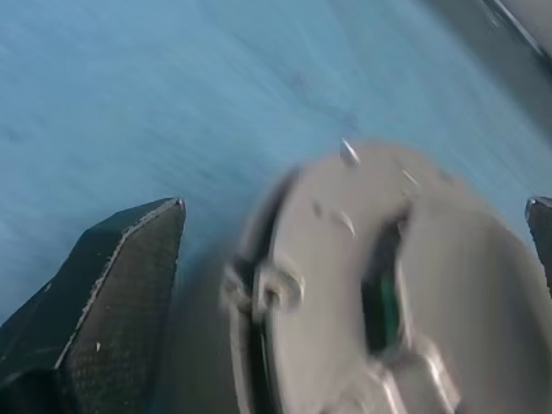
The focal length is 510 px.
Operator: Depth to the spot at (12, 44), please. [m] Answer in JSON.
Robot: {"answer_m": 0.126}
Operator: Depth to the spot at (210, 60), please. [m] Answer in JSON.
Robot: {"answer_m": 0.174}
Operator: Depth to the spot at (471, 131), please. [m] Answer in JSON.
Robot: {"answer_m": 0.290}
